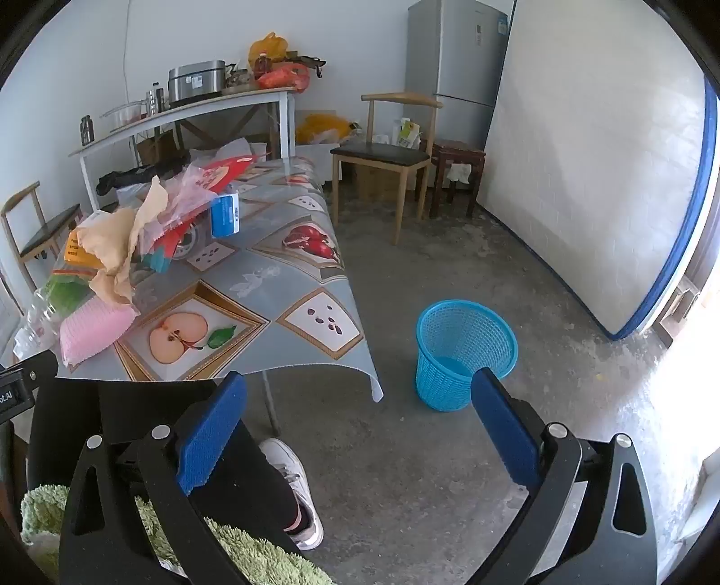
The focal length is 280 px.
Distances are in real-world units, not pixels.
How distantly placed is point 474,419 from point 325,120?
218.6 centimetres

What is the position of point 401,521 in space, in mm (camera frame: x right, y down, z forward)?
(98, 491, 453)

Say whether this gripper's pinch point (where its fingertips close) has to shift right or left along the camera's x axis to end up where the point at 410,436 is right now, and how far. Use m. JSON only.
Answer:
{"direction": "right", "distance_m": 0.134}

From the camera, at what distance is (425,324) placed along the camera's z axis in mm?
651

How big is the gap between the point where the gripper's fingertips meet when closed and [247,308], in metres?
0.167

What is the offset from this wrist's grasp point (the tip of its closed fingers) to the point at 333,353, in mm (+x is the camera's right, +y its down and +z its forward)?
(-20, 9, 89)

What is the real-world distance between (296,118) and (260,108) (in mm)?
444

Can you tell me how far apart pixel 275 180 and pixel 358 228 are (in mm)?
863

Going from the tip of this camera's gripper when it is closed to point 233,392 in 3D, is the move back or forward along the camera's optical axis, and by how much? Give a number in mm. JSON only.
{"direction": "back", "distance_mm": 32}

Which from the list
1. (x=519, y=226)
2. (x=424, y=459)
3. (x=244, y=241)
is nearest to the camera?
(x=244, y=241)

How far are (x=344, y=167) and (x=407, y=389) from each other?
65.97 inches

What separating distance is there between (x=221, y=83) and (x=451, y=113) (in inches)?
58.78

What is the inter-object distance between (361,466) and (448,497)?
0.732 feet

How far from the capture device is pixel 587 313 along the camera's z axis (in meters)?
0.972

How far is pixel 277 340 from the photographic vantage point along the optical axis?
0.730ft

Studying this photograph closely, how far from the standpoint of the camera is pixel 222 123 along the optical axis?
5.589 ft

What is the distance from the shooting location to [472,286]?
1083 mm

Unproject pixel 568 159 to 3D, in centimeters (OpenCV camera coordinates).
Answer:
(106.9, -69.4, 95.9)

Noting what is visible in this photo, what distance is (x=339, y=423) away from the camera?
0.643 metres

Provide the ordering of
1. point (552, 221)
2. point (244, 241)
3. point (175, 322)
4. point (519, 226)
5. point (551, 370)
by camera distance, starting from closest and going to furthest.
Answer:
point (175, 322) < point (244, 241) < point (551, 370) < point (552, 221) < point (519, 226)

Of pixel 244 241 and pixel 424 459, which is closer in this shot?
pixel 244 241

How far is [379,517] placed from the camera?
18.20 inches

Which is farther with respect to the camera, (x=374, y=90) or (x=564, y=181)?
(x=374, y=90)

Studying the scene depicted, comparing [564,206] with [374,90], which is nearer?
[564,206]

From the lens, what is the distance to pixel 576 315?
0.963 m

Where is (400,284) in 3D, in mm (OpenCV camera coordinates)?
(172, -51, 1077)

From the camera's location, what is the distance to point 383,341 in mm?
855
